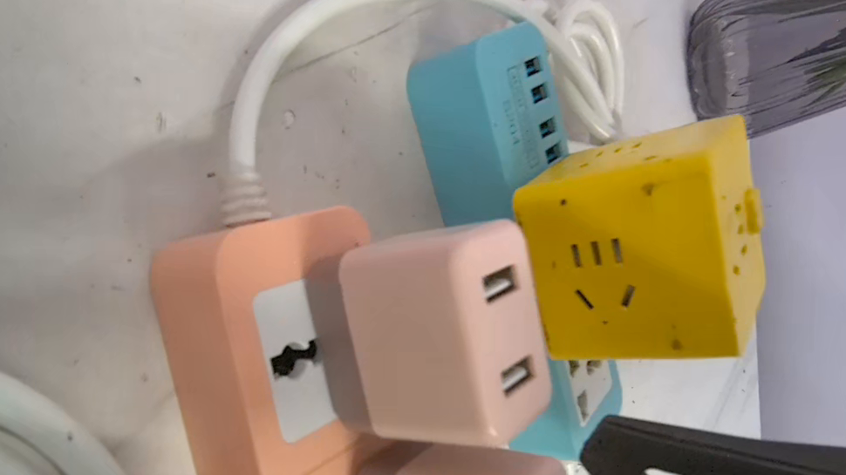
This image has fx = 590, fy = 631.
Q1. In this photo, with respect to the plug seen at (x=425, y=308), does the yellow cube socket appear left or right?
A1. right

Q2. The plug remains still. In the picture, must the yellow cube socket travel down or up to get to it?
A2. down

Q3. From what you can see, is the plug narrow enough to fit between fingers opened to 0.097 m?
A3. yes

